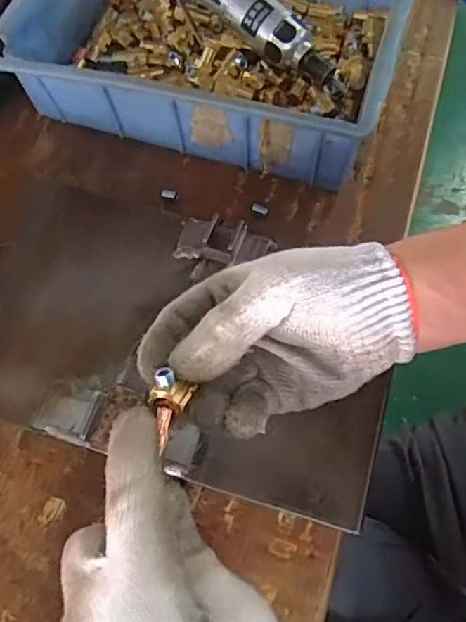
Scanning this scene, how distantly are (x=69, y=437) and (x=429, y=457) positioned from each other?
32.6 centimetres

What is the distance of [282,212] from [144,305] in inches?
5.20

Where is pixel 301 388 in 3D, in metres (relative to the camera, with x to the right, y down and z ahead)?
(0.039, 0.043, 0.314)

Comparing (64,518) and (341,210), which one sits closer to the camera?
(64,518)

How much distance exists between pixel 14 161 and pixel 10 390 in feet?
0.670

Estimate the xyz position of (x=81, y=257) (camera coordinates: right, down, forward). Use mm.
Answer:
(-111, -40, 407)

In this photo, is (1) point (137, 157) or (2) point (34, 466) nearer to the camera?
(2) point (34, 466)

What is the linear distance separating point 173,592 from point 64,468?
0.170 meters

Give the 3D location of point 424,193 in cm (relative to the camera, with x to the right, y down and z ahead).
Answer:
(48.3, -29.6, 135.4)

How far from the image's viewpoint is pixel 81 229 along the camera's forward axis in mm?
417

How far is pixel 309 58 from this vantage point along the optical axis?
1.398 ft

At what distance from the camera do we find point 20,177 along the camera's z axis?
0.450m

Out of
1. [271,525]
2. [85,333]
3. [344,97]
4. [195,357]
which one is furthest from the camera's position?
[344,97]

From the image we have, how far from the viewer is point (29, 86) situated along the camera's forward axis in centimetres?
43.8

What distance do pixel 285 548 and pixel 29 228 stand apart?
28.7 centimetres

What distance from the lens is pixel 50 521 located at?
0.350 metres

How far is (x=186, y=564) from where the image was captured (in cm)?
23.9

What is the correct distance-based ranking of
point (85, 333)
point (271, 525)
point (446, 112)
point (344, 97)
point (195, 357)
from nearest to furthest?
point (195, 357) → point (271, 525) → point (85, 333) → point (344, 97) → point (446, 112)

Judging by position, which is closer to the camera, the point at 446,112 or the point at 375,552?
the point at 375,552

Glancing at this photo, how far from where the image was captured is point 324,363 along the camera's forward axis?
1.003ft

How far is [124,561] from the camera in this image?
21.9 cm

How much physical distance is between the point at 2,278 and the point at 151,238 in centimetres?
11.0

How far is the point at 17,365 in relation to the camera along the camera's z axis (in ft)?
1.220
